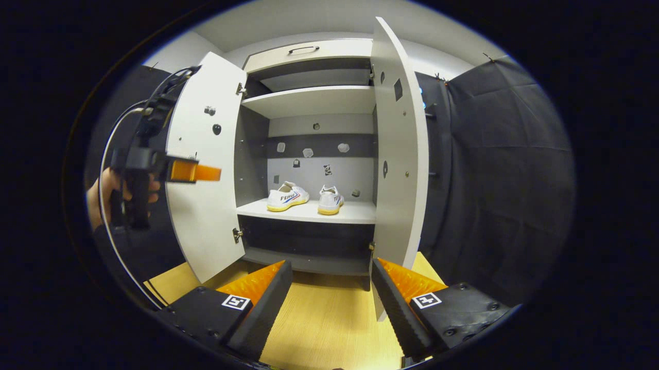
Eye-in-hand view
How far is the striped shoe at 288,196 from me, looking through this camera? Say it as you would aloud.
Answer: Fifty-five centimetres
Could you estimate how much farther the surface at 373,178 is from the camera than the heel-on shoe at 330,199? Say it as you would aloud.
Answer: Twenty-two centimetres
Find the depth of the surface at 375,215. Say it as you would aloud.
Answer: Forty-eight centimetres
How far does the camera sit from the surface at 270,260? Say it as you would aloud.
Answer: Fifty-one centimetres
